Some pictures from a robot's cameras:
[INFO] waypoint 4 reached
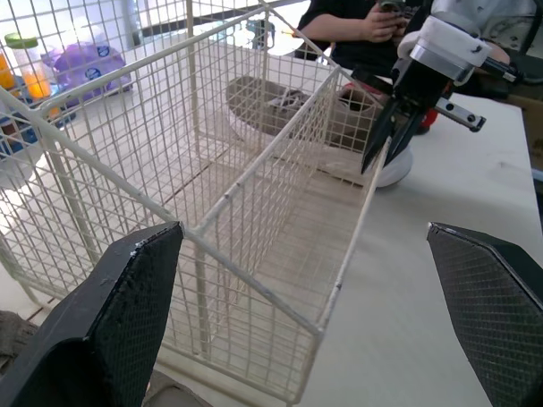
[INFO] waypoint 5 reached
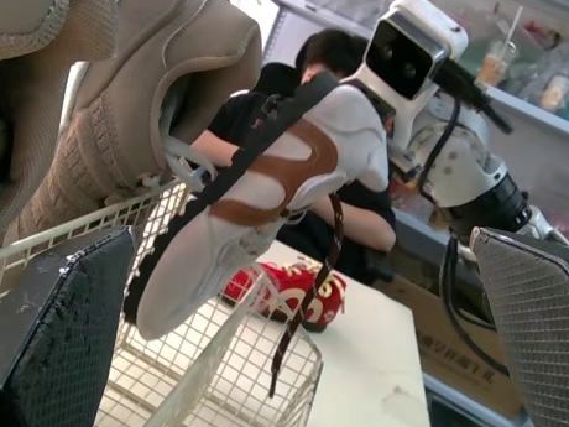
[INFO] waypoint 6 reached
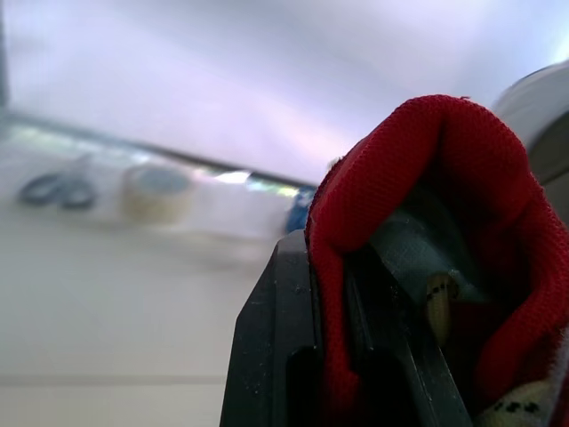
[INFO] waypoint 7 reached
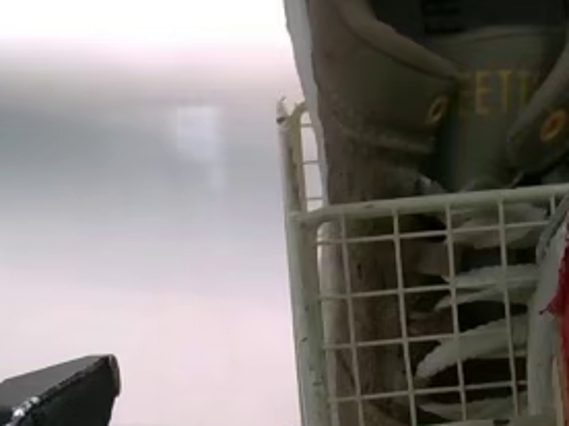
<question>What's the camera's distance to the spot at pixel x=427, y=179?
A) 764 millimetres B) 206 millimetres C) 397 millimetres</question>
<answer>B) 206 millimetres</answer>
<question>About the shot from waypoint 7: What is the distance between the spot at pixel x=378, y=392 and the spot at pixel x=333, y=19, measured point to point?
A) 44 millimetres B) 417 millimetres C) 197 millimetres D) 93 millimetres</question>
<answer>D) 93 millimetres</answer>
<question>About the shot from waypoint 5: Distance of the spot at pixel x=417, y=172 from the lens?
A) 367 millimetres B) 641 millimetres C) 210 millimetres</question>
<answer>A) 367 millimetres</answer>
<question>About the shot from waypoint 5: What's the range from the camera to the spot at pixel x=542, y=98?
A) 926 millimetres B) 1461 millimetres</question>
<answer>B) 1461 millimetres</answer>
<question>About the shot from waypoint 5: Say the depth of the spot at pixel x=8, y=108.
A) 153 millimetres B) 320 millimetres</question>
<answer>A) 153 millimetres</answer>
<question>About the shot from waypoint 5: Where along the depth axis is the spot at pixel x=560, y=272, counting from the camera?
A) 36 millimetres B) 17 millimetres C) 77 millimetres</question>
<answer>C) 77 millimetres</answer>
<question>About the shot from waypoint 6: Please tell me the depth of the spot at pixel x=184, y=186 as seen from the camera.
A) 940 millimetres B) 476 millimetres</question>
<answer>B) 476 millimetres</answer>
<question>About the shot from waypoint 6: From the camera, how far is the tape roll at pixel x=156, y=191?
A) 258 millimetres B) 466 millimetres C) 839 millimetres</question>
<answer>B) 466 millimetres</answer>
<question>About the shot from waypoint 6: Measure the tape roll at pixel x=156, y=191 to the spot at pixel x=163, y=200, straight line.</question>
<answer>15 millimetres</answer>
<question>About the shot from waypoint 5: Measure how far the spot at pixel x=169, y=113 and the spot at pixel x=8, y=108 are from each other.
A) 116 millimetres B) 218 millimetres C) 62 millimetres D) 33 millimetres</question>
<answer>A) 116 millimetres</answer>
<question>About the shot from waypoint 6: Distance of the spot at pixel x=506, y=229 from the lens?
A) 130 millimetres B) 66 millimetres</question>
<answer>B) 66 millimetres</answer>
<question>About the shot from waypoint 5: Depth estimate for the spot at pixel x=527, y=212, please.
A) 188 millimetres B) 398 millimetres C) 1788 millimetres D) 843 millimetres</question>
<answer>B) 398 millimetres</answer>
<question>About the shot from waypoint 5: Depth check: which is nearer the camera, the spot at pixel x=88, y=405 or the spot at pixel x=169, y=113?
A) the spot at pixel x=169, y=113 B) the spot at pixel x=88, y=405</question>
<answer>B) the spot at pixel x=88, y=405</answer>
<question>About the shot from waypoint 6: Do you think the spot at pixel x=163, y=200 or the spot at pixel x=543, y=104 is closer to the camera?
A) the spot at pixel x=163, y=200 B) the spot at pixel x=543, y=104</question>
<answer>B) the spot at pixel x=543, y=104</answer>
